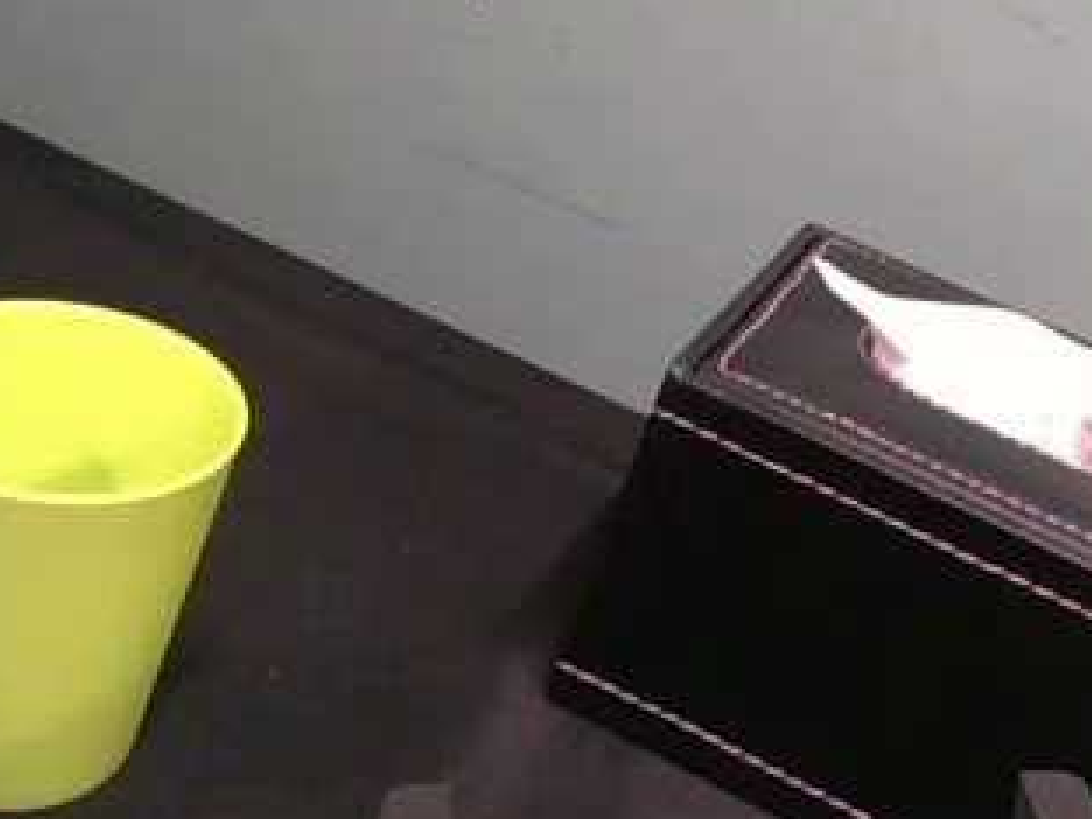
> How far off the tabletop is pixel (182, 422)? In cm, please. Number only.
7.0
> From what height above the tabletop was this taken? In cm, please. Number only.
22.7
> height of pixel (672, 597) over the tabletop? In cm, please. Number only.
4.3
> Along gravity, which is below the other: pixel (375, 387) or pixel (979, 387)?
pixel (375, 387)
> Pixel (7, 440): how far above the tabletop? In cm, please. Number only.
5.5
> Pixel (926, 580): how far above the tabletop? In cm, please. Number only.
7.6
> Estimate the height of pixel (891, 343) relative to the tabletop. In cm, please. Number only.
9.8
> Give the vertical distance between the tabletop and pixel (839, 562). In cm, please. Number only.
7.1
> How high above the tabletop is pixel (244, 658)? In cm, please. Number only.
0.0
